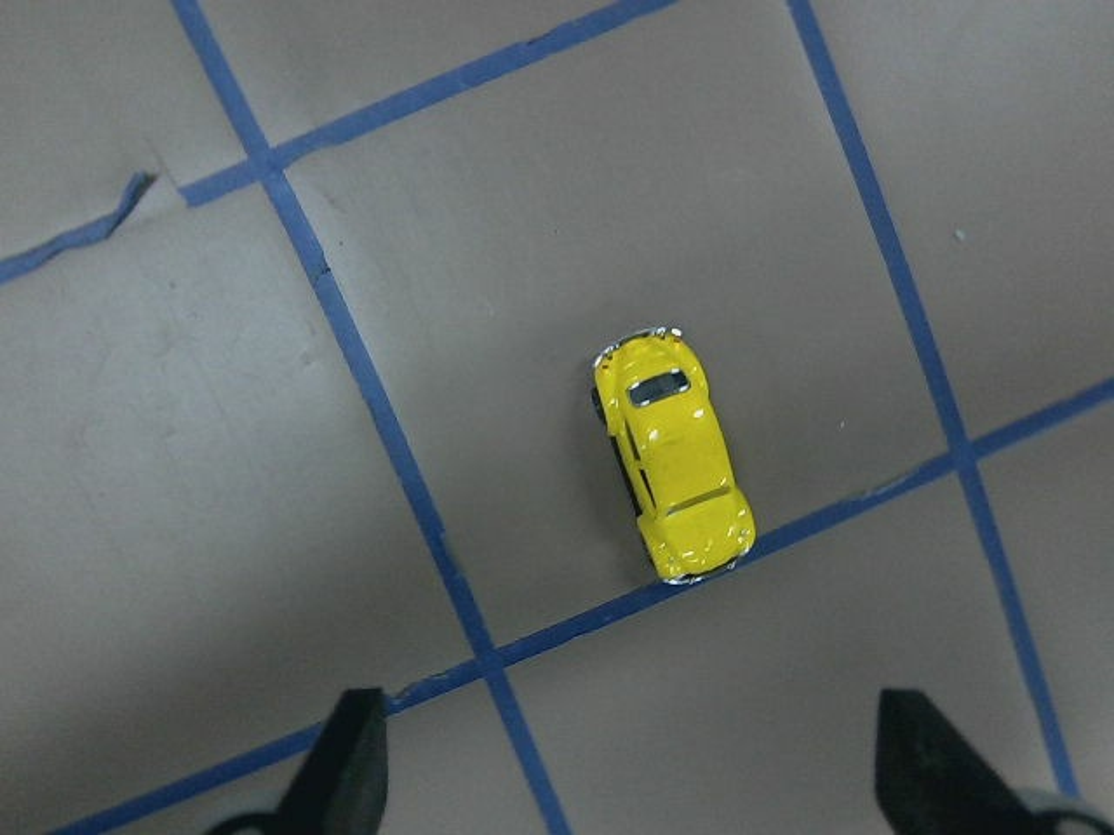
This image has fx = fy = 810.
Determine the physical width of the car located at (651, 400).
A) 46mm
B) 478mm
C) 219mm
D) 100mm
A)
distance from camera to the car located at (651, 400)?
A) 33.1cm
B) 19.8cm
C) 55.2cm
A)
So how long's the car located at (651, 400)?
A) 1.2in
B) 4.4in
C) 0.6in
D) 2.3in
B)
